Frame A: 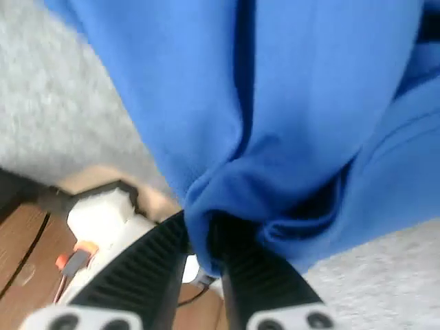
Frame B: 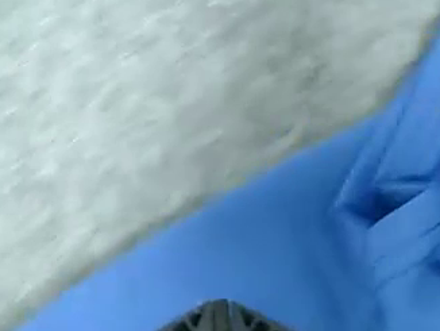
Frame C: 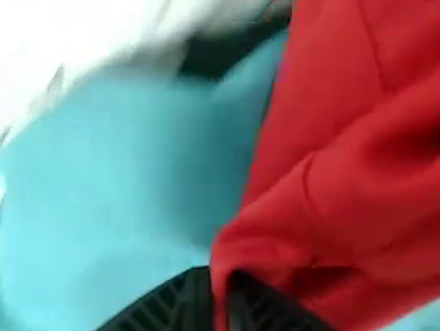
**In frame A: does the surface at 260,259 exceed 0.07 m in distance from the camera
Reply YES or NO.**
YES

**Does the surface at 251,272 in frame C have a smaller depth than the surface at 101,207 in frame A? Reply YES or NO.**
YES

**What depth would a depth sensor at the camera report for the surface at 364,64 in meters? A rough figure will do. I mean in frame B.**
about 0.22 m

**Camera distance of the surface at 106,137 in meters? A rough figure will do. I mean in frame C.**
about 0.15 m

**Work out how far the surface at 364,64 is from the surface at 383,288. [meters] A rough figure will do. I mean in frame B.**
about 0.08 m

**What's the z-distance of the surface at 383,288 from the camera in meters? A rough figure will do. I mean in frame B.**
about 0.18 m

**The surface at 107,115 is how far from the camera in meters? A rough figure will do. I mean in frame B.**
about 0.23 m

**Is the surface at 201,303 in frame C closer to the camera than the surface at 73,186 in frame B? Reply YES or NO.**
YES

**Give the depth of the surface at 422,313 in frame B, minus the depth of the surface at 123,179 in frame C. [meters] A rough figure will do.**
0.03 m

